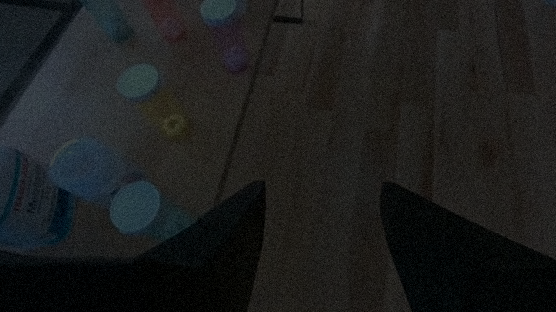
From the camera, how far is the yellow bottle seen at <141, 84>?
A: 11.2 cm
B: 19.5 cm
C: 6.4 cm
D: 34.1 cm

B

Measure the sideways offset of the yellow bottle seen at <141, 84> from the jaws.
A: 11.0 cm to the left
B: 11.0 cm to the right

A

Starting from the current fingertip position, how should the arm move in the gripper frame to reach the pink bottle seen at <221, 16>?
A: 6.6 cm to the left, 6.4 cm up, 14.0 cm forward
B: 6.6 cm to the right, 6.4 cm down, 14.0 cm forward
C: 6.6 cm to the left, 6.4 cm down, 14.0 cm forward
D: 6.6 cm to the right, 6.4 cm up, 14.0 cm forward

A

